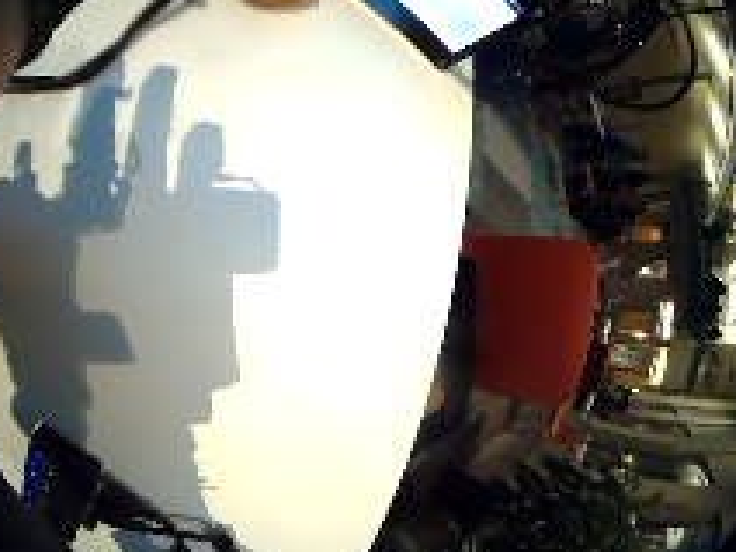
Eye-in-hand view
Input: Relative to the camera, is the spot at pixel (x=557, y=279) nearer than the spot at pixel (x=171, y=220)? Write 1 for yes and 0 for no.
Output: 0
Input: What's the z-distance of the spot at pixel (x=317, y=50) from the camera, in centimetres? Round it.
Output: About 12cm.
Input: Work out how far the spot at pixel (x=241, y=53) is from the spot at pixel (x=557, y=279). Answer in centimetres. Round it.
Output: About 60cm.
